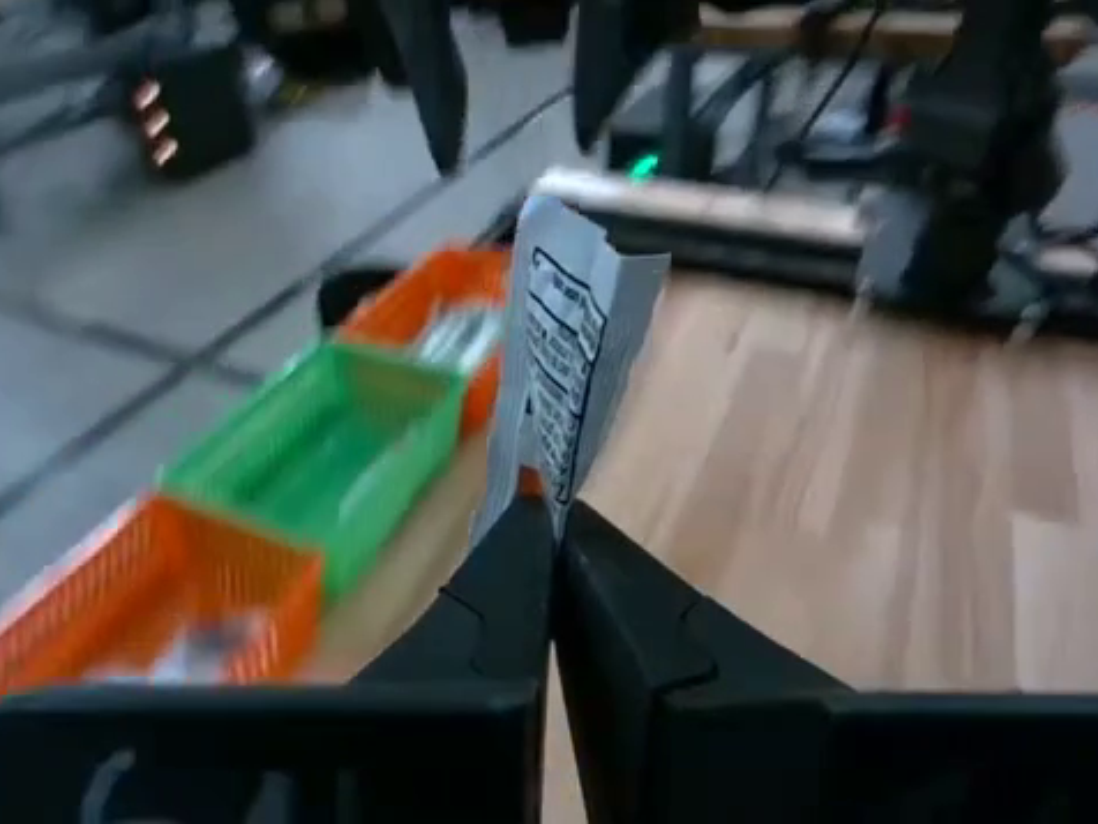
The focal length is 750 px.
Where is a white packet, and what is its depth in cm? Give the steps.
Pixel: (582, 289)
Edge pixels: (549, 509), (596, 224)
Size in the image = √((596 − 549)² + (509 − 224)²) = 289 px
Actual size ≈ 3.7 cm
Depth = focal length × actual size ÷ size in the image = 750 × 3.7 ÷ 289 = 9.6 cm
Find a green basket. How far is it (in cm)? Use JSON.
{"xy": [319, 462], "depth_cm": 47.3}
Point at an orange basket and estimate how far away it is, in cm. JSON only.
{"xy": [171, 571], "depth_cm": 39.2}
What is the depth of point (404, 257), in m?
2.58
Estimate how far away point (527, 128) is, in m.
3.52
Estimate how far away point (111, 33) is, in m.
3.31
